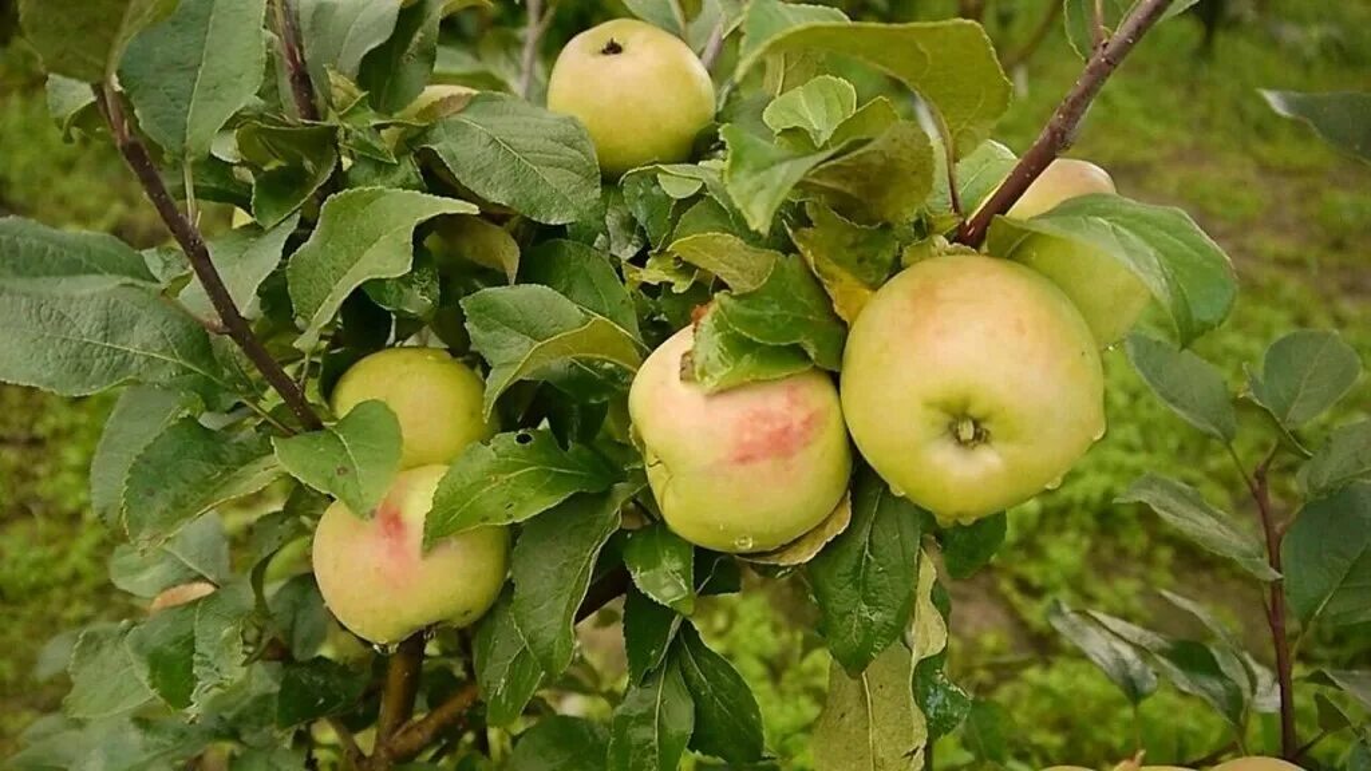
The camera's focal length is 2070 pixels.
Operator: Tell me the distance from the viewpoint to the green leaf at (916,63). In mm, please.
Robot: about 583 millimeters
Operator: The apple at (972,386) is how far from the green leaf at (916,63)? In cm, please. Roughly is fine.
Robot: about 9 centimeters
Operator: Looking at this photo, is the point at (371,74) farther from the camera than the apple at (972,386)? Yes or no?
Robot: yes
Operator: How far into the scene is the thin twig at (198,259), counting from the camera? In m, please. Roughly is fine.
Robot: about 0.64 meters
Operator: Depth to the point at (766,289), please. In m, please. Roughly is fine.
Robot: about 0.62 meters
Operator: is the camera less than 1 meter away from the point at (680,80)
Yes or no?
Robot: yes
